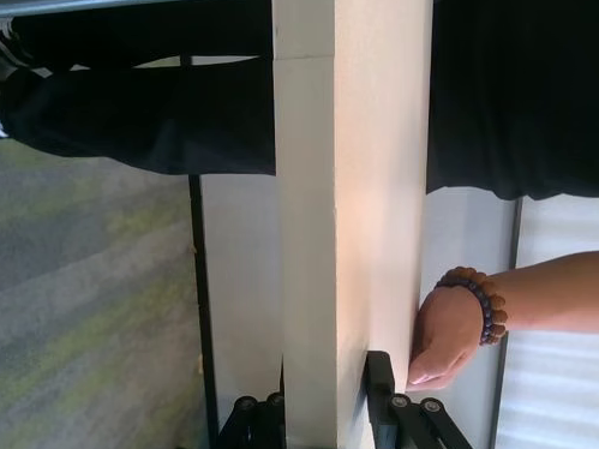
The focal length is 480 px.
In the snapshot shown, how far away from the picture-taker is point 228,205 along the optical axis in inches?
60.45

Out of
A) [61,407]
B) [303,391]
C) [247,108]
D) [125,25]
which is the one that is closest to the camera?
[303,391]

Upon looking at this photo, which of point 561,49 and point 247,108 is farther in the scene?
point 247,108

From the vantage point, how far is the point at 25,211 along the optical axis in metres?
0.952

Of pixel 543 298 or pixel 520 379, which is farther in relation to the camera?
pixel 520 379

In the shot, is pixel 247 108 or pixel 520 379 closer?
pixel 247 108

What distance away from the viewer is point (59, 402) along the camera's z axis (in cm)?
105.8

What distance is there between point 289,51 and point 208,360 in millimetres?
1703

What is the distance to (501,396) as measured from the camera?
136.8cm

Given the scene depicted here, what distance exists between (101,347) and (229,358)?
0.572 meters

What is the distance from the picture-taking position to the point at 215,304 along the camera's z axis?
1.639m

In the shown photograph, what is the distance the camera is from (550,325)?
449 millimetres

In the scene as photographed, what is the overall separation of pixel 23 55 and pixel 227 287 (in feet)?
3.127

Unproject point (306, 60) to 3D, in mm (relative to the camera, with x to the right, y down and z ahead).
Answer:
(2, -37, 107)

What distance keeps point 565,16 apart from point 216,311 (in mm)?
1400

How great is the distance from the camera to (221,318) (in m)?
1.645

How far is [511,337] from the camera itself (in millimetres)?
1325

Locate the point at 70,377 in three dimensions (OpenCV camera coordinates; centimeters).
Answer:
(-53.2, 35.5, 108.6)

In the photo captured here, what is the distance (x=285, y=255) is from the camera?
11.8 cm

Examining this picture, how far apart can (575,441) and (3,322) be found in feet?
4.895

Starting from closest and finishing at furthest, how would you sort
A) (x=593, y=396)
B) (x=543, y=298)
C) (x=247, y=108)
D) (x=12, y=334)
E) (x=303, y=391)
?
(x=303, y=391) → (x=543, y=298) → (x=247, y=108) → (x=12, y=334) → (x=593, y=396)

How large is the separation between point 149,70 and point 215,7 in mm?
143

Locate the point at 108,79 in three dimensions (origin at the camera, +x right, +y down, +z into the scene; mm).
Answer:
(-291, -220, 726)
